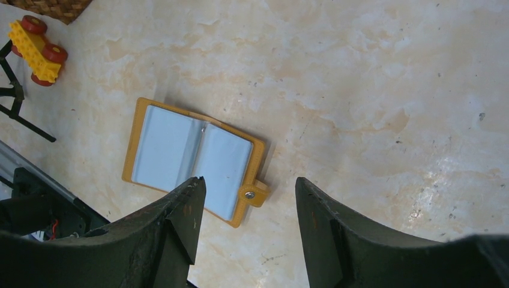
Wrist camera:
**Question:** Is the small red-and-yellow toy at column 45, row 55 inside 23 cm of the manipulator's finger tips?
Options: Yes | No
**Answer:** No

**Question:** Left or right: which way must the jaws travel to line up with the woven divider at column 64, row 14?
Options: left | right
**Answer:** left

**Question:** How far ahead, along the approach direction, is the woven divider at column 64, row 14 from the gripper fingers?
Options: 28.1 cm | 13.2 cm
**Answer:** 28.1 cm

